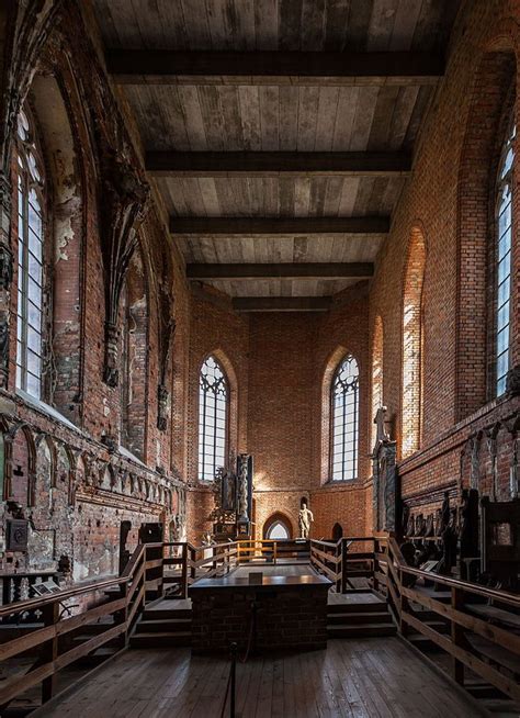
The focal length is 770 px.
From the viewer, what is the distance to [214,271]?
21.8 meters

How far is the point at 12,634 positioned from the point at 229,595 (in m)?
2.16

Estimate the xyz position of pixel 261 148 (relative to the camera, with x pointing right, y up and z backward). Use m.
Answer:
(0.03, 4.15, -15.28)

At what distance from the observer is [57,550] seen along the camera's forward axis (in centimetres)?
969

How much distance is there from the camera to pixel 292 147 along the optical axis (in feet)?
50.0

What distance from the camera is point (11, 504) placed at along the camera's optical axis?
8.27 m

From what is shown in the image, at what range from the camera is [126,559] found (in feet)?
32.7

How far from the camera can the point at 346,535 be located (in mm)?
23391

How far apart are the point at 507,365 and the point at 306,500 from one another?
15608mm

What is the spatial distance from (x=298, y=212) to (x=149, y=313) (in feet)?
14.3

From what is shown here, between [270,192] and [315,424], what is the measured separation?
10.4 meters

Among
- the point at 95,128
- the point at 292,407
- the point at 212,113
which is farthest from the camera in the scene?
the point at 292,407

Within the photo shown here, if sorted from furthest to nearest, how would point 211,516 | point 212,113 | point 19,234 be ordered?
point 211,516
point 212,113
point 19,234

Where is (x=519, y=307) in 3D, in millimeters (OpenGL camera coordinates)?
(2717, 534, -8102)

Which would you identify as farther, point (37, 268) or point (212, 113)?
point (212, 113)

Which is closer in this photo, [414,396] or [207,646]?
[207,646]

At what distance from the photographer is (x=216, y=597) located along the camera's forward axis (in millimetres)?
7934

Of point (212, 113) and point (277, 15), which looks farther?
point (212, 113)

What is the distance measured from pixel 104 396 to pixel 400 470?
6.59 m

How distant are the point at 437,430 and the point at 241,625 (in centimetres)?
566

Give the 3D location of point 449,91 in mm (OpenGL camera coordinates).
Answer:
(2930, 4136, -11977)

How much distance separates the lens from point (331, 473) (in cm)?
2508

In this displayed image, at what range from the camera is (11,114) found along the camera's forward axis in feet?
25.8
